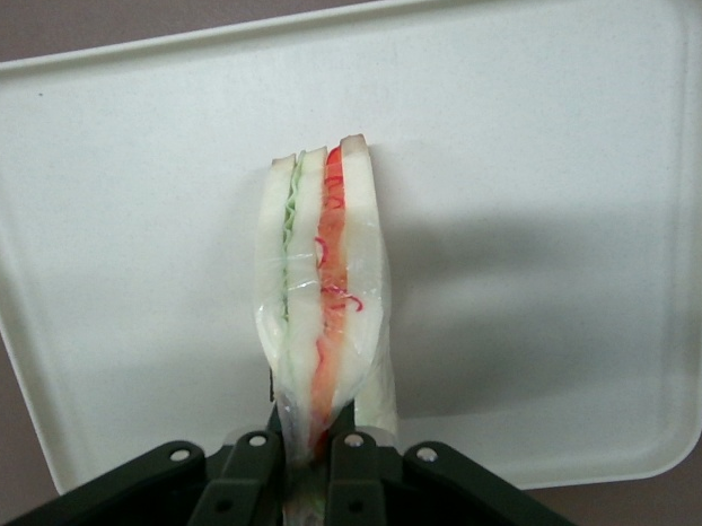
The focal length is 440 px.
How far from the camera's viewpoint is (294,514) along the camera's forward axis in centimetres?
12.1

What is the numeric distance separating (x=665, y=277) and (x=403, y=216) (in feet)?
0.468

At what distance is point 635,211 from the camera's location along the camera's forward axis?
222mm

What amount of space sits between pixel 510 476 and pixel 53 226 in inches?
11.67

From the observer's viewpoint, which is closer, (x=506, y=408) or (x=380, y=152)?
(x=380, y=152)

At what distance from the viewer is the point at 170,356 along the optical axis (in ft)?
0.819

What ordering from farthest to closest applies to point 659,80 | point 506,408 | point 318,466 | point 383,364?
point 506,408, point 659,80, point 383,364, point 318,466

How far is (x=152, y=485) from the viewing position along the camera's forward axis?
0.322 feet

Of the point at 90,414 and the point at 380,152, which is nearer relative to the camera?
the point at 380,152

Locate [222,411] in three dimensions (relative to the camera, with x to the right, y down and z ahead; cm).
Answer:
(-7.6, 8.8, 25.7)

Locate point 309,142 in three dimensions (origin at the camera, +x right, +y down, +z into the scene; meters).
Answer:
(-0.021, -0.060, 0.220)

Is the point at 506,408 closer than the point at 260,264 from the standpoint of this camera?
No

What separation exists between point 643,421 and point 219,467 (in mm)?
248

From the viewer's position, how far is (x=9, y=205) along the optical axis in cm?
23.2

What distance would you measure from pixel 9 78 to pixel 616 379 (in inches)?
14.06

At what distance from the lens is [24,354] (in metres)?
0.253

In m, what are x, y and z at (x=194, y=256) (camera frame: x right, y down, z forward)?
(-0.084, -0.003, 0.236)

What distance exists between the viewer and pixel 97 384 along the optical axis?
256mm

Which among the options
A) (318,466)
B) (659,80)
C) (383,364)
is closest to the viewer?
(318,466)

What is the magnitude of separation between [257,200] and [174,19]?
9.4cm

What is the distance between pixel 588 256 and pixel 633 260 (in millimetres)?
24

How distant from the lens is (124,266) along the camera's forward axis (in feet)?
0.782

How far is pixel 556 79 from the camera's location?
0.686 ft
